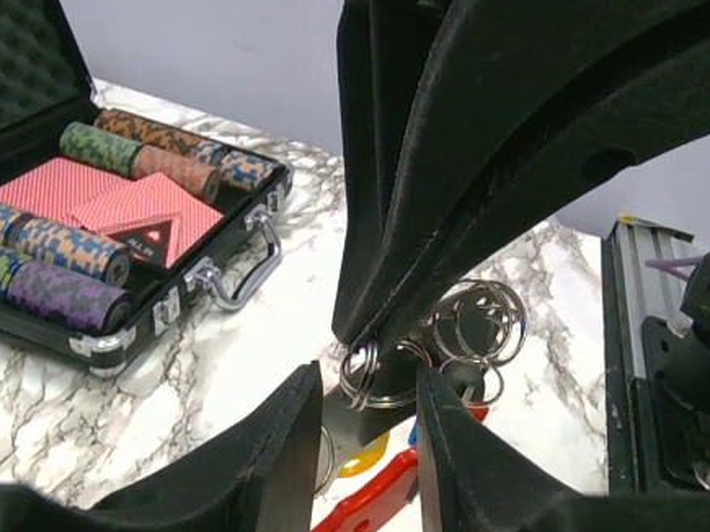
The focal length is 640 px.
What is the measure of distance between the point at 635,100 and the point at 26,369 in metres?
0.41

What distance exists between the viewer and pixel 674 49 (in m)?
0.08

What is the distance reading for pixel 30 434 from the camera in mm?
370

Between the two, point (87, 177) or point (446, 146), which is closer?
point (446, 146)

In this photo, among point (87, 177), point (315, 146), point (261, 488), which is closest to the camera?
point (261, 488)

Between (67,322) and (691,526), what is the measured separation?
42.2cm

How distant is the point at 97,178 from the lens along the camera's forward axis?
22.10 inches

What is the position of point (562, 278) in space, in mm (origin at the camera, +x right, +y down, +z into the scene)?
(206, 12, 624)

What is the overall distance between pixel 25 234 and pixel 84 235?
1.50 inches

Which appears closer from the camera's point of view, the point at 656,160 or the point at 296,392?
the point at 296,392

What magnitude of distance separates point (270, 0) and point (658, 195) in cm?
49.5

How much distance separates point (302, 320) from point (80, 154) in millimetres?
258

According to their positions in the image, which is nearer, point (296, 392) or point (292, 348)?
point (296, 392)

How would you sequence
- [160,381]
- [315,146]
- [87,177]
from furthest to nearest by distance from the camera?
[315,146] → [87,177] → [160,381]

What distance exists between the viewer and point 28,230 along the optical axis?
1.485 feet

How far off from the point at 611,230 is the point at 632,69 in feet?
2.40

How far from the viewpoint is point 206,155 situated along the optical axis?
1.962 feet

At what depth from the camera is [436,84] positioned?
92 millimetres

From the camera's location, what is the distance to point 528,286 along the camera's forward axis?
1.963 feet

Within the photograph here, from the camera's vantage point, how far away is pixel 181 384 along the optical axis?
0.42 meters

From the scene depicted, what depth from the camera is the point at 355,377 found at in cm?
15.6

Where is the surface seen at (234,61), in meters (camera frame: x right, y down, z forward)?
(-0.142, -0.241, 0.779)

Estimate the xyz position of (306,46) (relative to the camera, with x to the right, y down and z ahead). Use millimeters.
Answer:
(-54, -248, 742)
